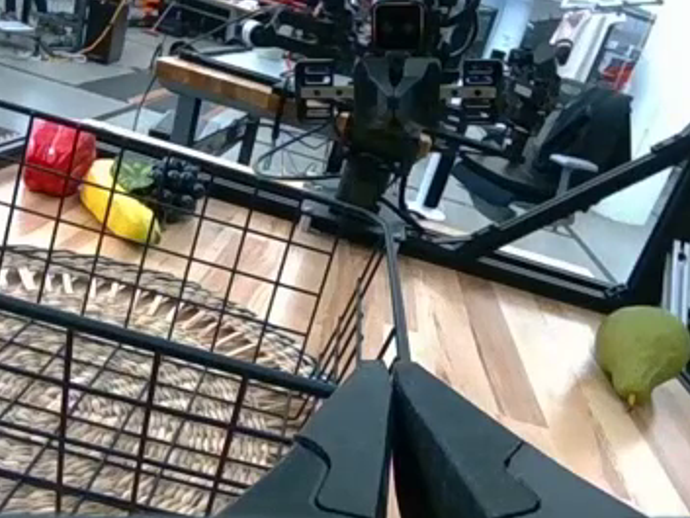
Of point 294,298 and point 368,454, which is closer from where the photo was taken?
point 368,454

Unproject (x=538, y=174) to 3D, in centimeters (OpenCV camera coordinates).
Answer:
(90.1, -38.9, 297.2)

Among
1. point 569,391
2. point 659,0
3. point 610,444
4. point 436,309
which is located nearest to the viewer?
point 610,444

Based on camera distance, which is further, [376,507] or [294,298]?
[294,298]

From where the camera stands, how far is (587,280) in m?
0.82

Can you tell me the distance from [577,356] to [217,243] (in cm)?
37.9

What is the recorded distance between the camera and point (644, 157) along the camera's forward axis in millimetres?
730

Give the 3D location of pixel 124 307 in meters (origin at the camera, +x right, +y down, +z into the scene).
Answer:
(-0.164, 0.037, 0.467)

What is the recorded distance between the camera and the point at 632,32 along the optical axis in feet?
13.97

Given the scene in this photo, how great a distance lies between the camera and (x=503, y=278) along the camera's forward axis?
774 millimetres

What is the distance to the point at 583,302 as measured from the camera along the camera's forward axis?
2.549 ft

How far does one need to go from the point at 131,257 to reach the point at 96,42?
17.237 feet

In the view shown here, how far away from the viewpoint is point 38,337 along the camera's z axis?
0.40 metres

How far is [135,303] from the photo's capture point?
0.48 meters

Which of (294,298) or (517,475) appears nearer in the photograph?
(517,475)

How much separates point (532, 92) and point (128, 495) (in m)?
1.69

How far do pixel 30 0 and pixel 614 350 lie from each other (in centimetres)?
548.1

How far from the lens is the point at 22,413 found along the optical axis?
338 millimetres

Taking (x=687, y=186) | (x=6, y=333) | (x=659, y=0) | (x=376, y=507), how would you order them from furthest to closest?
(x=659, y=0)
(x=687, y=186)
(x=6, y=333)
(x=376, y=507)

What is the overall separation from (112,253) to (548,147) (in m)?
2.70

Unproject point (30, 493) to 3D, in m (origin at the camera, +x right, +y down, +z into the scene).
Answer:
(-0.147, 0.110, 0.290)

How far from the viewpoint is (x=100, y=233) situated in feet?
1.69

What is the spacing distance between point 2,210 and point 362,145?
37.3 centimetres
